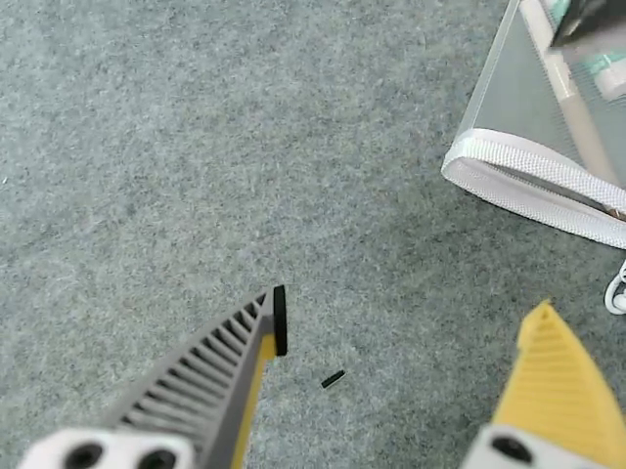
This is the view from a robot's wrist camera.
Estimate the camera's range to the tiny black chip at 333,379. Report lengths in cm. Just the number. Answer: 22.7
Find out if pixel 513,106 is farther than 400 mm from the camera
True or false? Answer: false
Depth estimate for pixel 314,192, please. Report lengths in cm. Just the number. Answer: 25.4
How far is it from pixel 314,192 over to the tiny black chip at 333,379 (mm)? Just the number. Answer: 102
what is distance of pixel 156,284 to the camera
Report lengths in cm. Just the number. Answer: 25.6
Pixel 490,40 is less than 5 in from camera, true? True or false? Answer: false
